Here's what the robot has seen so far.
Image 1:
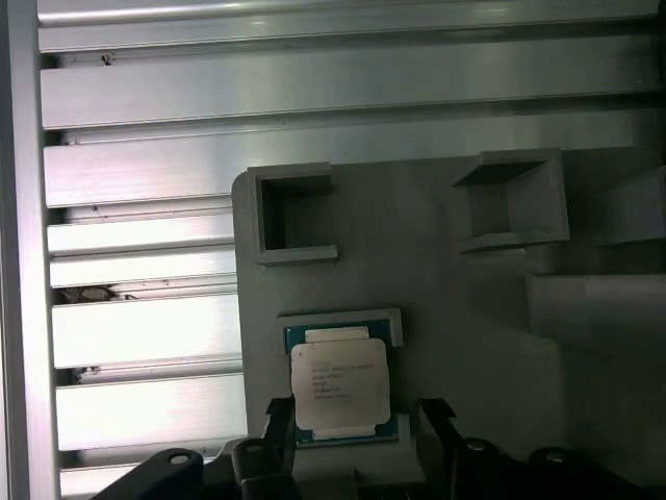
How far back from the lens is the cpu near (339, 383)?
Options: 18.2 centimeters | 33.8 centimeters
18.2 centimeters
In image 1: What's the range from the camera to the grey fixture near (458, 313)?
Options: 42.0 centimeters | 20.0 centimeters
20.0 centimeters
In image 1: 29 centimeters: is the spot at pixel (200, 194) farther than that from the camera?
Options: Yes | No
No
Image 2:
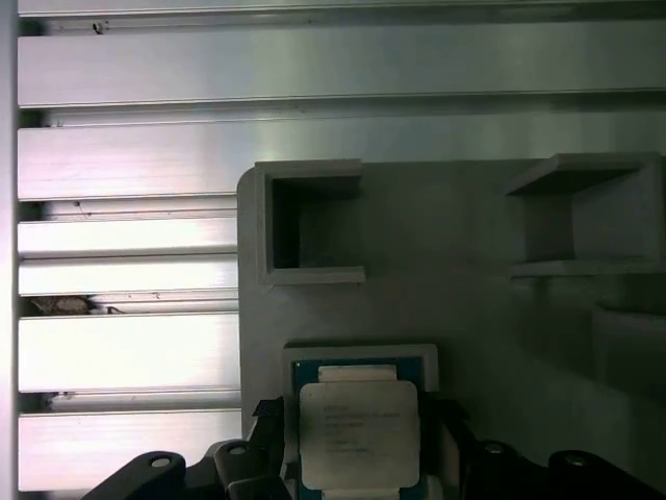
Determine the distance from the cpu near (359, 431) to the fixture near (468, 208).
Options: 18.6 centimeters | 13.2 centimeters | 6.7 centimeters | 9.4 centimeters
9.4 centimeters
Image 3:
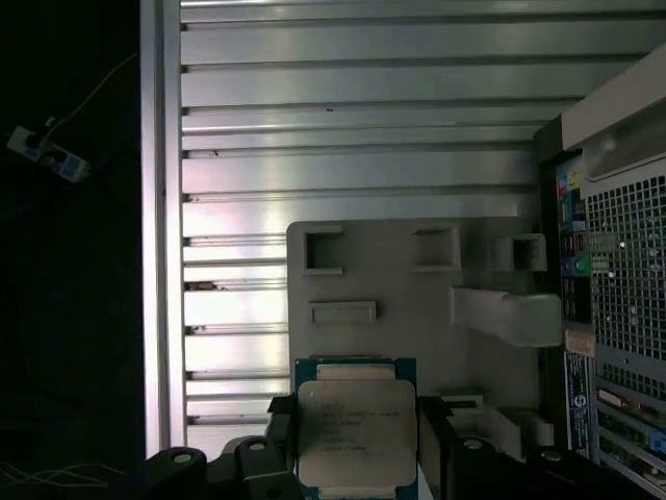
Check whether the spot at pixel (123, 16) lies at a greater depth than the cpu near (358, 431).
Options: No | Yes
Yes
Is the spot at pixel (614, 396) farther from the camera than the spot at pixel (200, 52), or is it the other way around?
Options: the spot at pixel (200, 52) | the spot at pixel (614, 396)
the spot at pixel (200, 52)
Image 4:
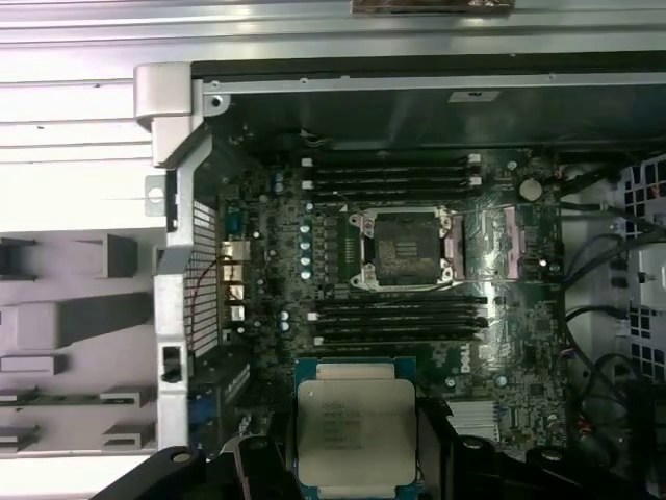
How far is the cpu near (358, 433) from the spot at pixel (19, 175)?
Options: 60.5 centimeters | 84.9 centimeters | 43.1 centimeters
43.1 centimeters
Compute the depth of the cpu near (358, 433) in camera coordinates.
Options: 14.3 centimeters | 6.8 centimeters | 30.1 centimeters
14.3 centimeters
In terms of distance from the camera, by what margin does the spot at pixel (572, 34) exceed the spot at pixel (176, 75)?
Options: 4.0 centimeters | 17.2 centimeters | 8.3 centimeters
17.2 centimeters
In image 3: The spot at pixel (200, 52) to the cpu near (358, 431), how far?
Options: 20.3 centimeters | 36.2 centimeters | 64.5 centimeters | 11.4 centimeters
36.2 centimeters
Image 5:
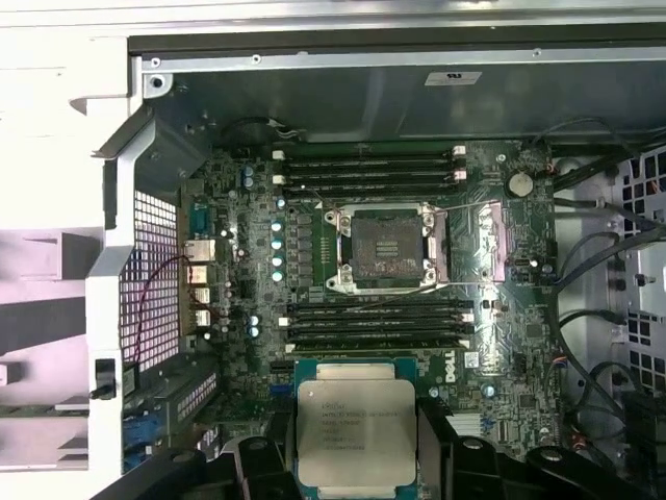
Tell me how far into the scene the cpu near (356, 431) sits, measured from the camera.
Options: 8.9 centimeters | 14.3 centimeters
14.3 centimeters
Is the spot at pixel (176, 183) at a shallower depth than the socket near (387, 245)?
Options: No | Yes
Yes
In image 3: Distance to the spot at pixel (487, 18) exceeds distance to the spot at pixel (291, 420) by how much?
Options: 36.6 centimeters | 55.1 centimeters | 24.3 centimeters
24.3 centimeters
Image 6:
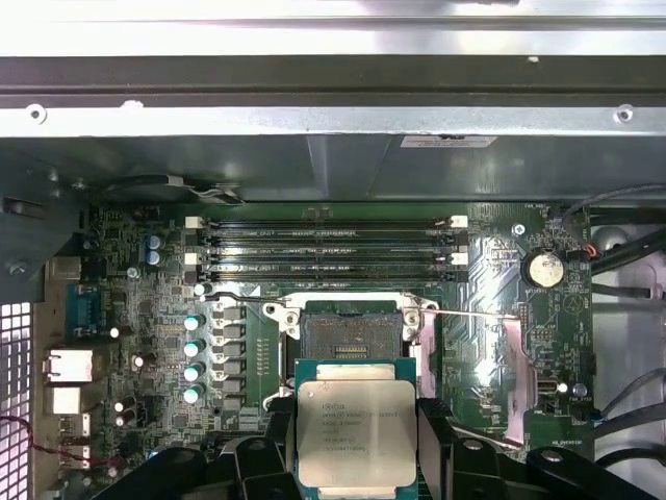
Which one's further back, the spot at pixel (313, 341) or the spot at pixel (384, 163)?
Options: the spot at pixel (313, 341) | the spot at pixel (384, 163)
the spot at pixel (313, 341)
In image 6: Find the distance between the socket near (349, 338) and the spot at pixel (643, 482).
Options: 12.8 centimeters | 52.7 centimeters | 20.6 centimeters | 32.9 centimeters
20.6 centimeters
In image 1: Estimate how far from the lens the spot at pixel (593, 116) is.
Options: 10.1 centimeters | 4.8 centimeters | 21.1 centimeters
21.1 centimeters
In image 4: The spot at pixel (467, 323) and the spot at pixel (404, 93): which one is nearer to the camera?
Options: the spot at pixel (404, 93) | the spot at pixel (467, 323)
the spot at pixel (404, 93)
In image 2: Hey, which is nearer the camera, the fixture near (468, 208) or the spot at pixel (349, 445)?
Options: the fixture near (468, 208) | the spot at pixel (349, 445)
the spot at pixel (349, 445)
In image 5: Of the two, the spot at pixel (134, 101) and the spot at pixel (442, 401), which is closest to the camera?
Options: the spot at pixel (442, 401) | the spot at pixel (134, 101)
the spot at pixel (134, 101)
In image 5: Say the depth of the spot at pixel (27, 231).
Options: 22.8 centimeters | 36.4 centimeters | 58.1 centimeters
36.4 centimeters
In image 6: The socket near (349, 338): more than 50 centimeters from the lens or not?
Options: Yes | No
No
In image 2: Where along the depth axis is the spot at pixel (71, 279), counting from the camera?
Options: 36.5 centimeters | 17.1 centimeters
17.1 centimeters
